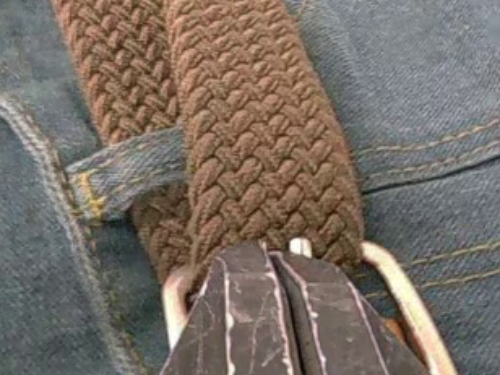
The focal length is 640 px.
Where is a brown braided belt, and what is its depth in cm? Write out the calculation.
Location: (176, 25)
Edges: (85, 85), (287, 14)
Apparent size = √((287 - 85)² + (85 - 14)²) = 214 px
Physical size ≈ 4.5 cm
Depth = focal length × physical size / apparent size = 640 × 4.5 / 214 = 13.5 cm
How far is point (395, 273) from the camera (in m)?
0.11
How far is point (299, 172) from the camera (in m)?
0.11
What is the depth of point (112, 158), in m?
0.12
